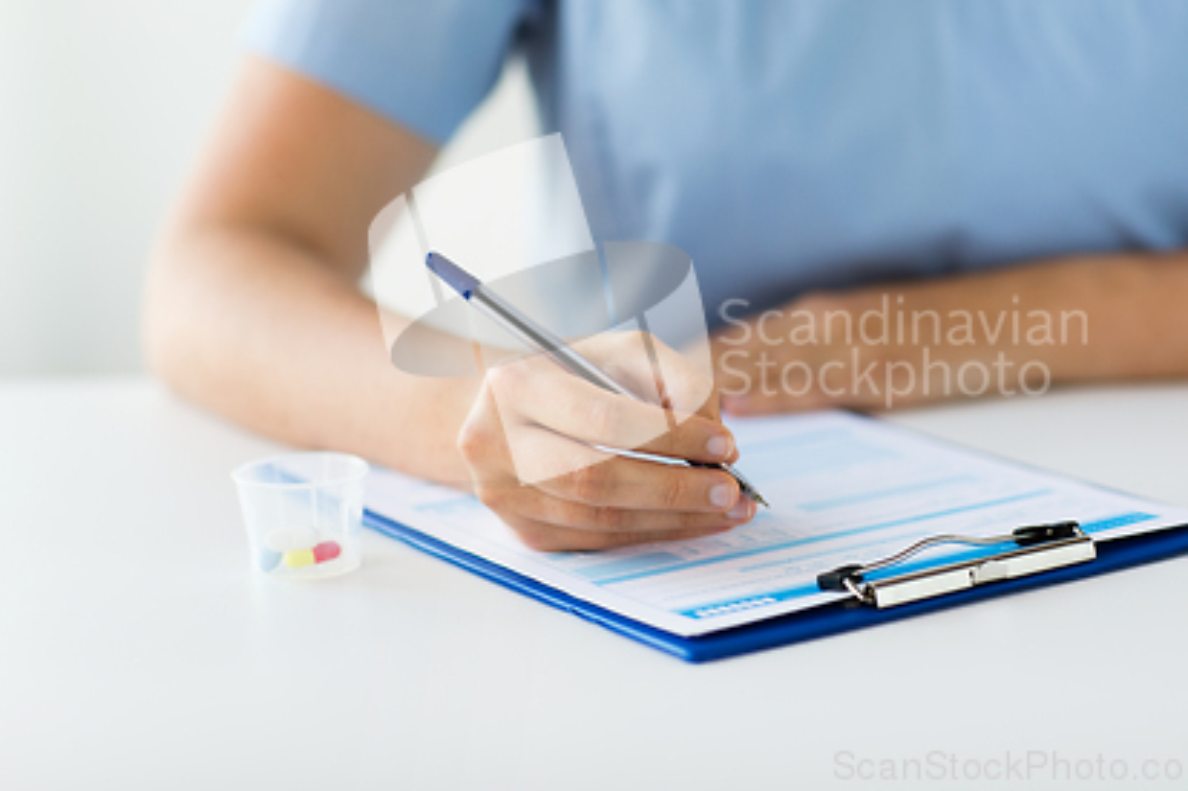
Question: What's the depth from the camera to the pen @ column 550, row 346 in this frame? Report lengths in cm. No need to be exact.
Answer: The depth of the pen @ column 550, row 346 is 66 centimetres.

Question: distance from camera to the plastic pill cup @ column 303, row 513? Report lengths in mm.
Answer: Along the camera's viewing axis, the plastic pill cup @ column 303, row 513 is 693 millimetres out.

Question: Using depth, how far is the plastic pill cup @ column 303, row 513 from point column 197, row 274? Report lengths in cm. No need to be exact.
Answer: The plastic pill cup @ column 303, row 513 and point column 197, row 274 sit about 26 centimetres from each other.

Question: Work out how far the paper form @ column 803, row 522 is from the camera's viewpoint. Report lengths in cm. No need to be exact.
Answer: The estimated depth of the paper form @ column 803, row 522 from the camera is 71 centimetres.

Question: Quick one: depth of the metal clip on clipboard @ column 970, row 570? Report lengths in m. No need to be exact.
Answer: Along the camera's viewing axis, the metal clip on clipboard @ column 970, row 570 is 0.65 metres out.

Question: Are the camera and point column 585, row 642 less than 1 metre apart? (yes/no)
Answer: yes

